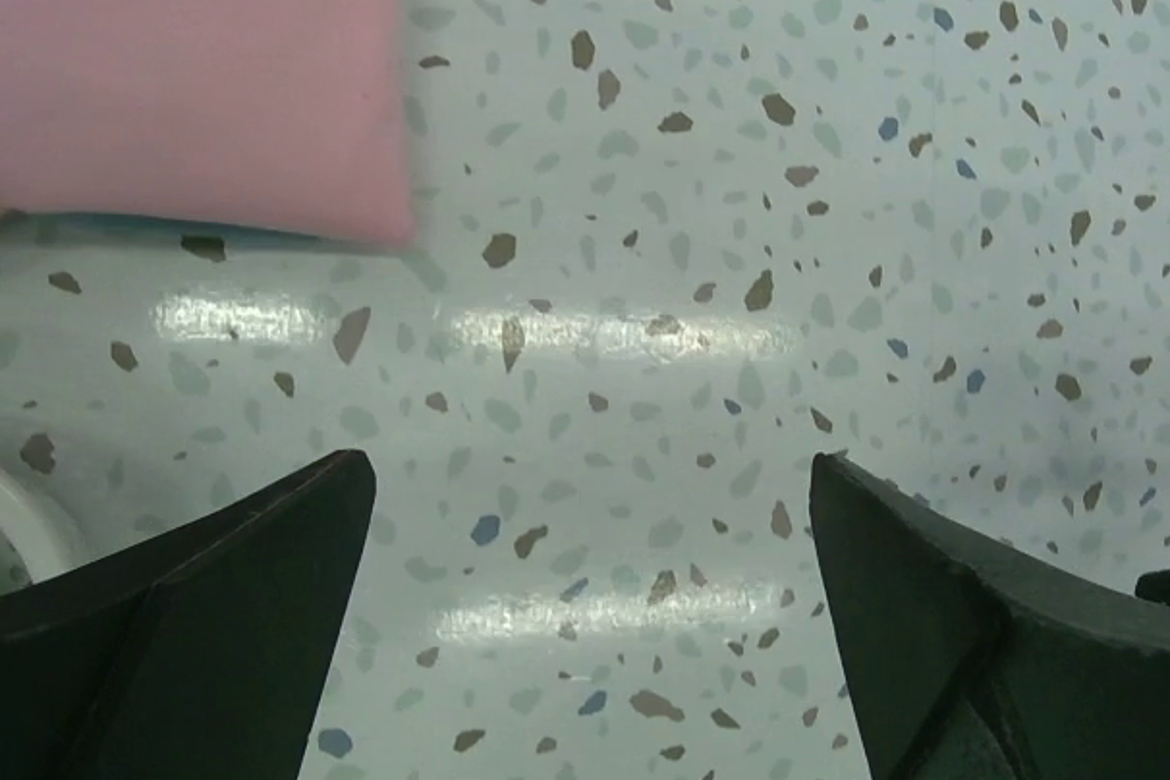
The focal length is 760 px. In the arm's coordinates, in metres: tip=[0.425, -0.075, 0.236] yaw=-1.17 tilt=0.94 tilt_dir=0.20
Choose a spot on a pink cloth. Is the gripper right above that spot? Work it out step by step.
Pink cloth: pixel (199, 24)
Spot straight below the gripper: (483, 424)
Gap right in the image ~ -0.112 m
Gap up in the image ~ 0.149 m
Image right, in the arm's axes = (cos(yaw), sin(yaw)) = (cos(-1.17), sin(-1.17)) = (0.390, -0.921)
Image up, in the arm's axes = (-sin(yaw), cos(yaw)) = (0.921, 0.390)
Move = gap right * image right + gap up * image up = -0.112 * (0.390, -0.921) + 0.149 * (0.921, 0.390) = (0.094, 0.161) m
New position = tip + move = (0.425, -0.075) + (0.094, 0.161) = (0.519, 0.086) m
Distance to move = sqrt(0.094**2 + 0.161**2) = 0.186 m
Lined up (within 0.02 m)? 0.186 >= 0.02, so no
